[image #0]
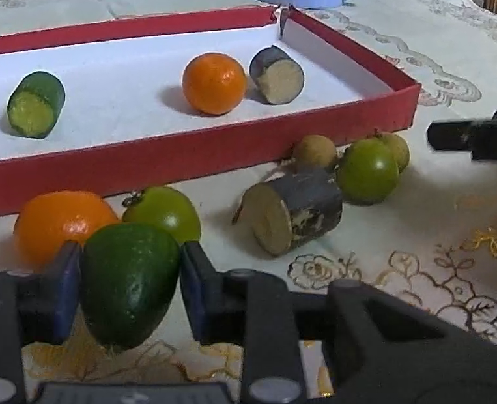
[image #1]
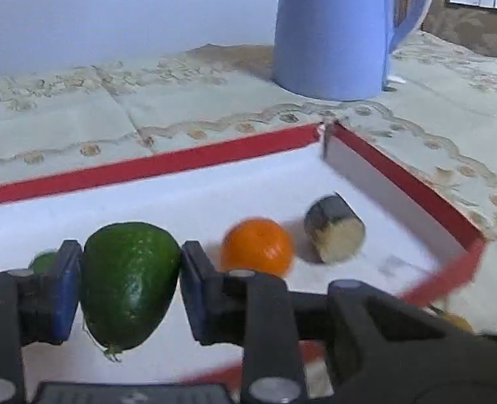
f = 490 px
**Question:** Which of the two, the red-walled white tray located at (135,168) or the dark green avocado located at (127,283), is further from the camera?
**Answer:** It would be the red-walled white tray.

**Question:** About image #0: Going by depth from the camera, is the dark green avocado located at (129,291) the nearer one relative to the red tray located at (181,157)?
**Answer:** yes

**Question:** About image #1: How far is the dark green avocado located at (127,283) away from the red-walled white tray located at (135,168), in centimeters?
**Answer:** About 23.1 cm.

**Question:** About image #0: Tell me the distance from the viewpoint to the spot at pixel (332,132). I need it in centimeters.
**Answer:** 30.1 cm, roughly.

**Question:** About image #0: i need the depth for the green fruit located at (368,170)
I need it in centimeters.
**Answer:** That's 25.8 cm.

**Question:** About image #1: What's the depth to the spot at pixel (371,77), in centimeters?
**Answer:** Estimated at 57.5 cm.

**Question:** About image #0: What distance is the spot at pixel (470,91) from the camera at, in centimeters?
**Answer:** That's 43.3 cm.

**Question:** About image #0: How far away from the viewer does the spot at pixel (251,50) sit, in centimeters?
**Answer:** It's about 43.2 cm away.

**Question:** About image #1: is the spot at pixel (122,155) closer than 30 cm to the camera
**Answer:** no

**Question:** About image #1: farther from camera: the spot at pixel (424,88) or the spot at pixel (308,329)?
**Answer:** The spot at pixel (424,88) is further away.

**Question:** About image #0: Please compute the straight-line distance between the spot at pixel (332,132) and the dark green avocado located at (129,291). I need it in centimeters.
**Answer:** They're about 20.5 cm apart.

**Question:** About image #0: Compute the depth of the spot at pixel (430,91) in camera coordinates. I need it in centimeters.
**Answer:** The camera is 41.7 cm from the spot at pixel (430,91).

